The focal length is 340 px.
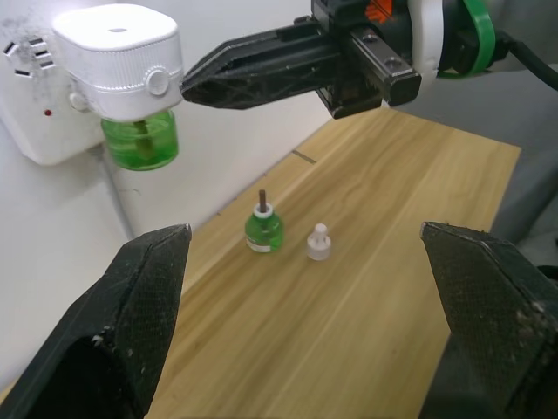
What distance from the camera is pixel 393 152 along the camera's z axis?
1.783ft

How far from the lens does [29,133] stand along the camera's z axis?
200 mm

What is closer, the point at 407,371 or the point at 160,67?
the point at 160,67

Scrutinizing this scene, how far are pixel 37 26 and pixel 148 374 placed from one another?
0.193 m

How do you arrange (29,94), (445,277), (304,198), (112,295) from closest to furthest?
(112,295) → (445,277) → (29,94) → (304,198)

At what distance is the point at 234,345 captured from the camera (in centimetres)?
31.8

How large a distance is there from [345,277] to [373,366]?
9.4 cm

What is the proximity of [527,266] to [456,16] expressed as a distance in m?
0.133

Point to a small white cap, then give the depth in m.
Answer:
[318,244], 0.383 m

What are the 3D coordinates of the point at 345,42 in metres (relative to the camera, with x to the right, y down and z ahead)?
(0.029, -0.073, 0.156)

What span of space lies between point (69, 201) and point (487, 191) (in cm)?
48.8

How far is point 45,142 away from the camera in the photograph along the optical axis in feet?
0.690

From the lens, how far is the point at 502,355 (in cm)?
6.8

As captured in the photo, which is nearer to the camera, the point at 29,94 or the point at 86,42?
the point at 86,42

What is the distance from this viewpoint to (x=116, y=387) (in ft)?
0.205

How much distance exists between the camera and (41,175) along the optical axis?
0.778 ft

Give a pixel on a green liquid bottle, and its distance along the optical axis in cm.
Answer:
(139, 143), 20.1 cm

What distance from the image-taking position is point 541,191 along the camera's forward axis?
0.854m

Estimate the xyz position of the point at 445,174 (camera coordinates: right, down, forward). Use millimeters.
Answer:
(238, -46, 503)
